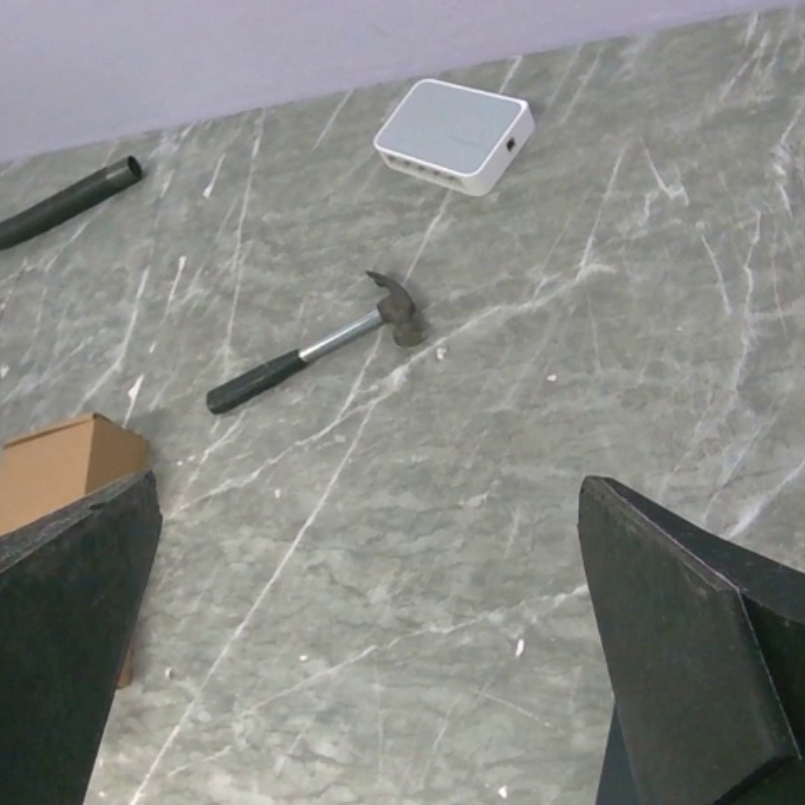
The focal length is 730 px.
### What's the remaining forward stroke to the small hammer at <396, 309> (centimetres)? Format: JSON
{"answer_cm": 27.5}

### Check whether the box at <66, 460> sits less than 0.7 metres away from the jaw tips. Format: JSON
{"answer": true}

